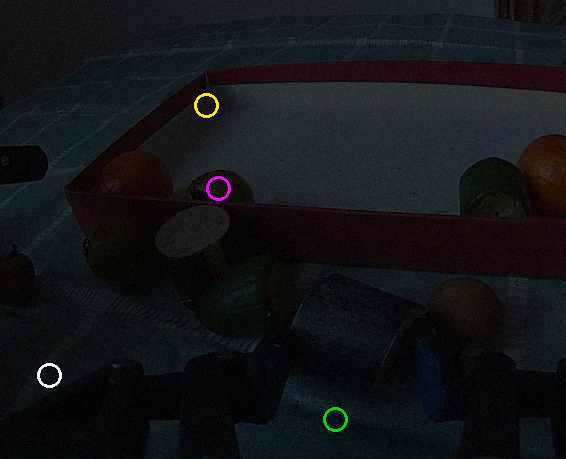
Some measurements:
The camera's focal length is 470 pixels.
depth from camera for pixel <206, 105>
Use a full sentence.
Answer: The z-distance from the camera to pixel <206, 105> is 38.5 centimetres.
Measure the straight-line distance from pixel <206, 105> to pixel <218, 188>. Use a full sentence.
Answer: Between pixel <206, 105> and pixel <218, 188>, the distance is 18.6 centimetres.
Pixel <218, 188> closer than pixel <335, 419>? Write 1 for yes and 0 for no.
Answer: 0
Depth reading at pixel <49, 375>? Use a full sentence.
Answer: In camera coordinates, pixel <49, 375> has a depth of 18.3 centimetres.
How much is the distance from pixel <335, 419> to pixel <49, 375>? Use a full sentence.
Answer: The direct distance between pixel <335, 419> and pixel <49, 375> works out to 12.5 centimetres.
